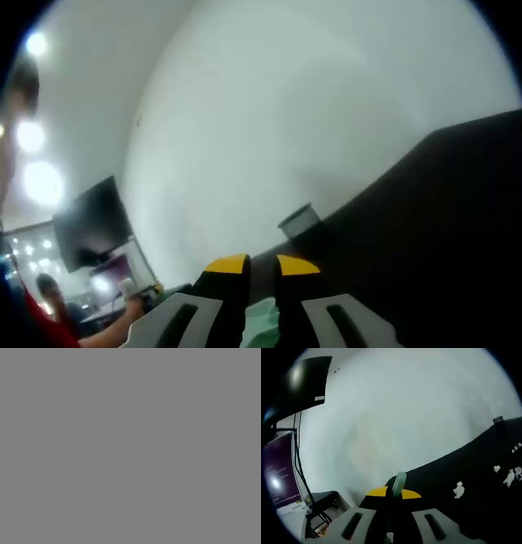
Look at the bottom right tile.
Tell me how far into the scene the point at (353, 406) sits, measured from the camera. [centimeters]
Roughly 59.6 centimeters.
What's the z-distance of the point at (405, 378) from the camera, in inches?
Roughly 19.5 inches.
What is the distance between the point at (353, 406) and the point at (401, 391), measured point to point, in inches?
Roughly 16.0 inches.
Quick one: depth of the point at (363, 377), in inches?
Roughly 21.9 inches.
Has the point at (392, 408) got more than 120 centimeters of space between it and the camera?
No.
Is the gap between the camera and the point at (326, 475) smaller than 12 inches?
No.
